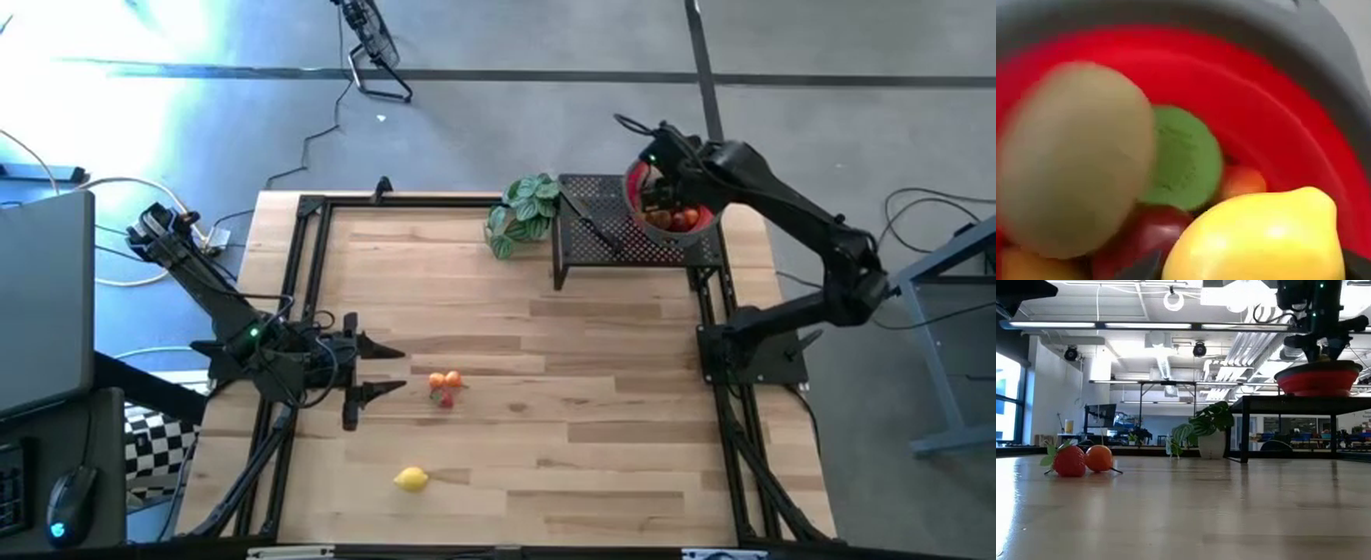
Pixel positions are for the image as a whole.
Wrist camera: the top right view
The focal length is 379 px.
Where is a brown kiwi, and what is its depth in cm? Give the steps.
Location: (1073, 157)
Edge pixels: (1011, 241), (1129, 80)
Size in pixels = √((1129 − 1011)² + (241 − 80)²) = 200 px
Actual size ≈ 6.9 cm
Distance = focal length × actual size / size in pixels = 379 × 6.9 / 200 = 13.1 cm
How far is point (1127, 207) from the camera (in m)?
0.131
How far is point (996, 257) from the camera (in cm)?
14.5
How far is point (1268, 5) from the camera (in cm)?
15.4
